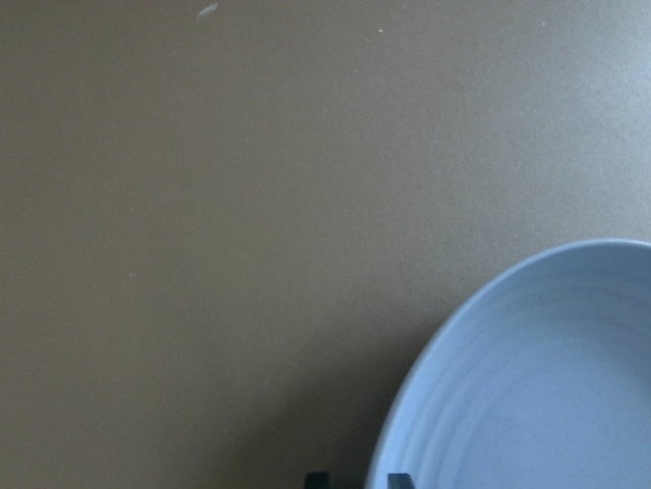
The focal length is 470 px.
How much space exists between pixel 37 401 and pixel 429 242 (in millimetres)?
151

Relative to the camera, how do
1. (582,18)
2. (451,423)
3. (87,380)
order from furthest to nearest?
1. (582,18)
2. (451,423)
3. (87,380)

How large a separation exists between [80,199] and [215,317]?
62 mm

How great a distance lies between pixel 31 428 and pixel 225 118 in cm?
12.4

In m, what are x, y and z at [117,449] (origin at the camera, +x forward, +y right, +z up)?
(0.151, -0.067, -0.065)

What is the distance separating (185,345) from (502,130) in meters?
0.166

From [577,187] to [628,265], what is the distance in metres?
0.047

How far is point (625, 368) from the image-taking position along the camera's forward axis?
19.9 centimetres

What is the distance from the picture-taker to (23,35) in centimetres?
16.9

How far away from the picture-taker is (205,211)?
0.174m

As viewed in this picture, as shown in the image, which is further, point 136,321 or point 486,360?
point 486,360

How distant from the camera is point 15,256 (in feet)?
0.507

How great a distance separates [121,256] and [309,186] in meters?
0.073

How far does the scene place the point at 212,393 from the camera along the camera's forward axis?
0.162 m

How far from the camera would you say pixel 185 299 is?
16.6 cm

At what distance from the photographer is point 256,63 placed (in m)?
0.191

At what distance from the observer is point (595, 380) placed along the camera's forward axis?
0.195m

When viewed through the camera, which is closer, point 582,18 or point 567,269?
point 567,269

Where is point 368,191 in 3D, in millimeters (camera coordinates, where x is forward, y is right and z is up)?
(193, 18, 23)

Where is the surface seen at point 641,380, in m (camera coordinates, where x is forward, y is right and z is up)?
(0.199, 0.134, -0.057)

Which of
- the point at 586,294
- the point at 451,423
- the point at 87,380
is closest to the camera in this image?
the point at 87,380

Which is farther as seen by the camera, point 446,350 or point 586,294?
point 586,294

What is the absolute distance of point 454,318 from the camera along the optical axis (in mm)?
178
